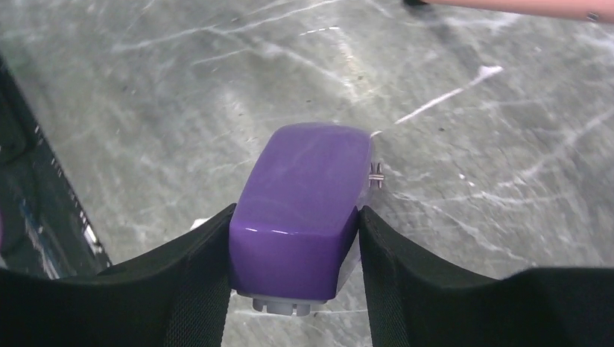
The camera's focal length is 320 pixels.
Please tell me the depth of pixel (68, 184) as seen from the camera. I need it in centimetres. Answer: About 35.0cm.
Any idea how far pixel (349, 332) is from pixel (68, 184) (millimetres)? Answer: Roughly 334mm in a straight line.
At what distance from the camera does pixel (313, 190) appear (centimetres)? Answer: It's about 13.0cm away.
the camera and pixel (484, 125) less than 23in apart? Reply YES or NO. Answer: YES
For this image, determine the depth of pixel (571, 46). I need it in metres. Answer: Close to 0.259m.
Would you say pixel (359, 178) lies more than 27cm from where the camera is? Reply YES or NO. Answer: NO
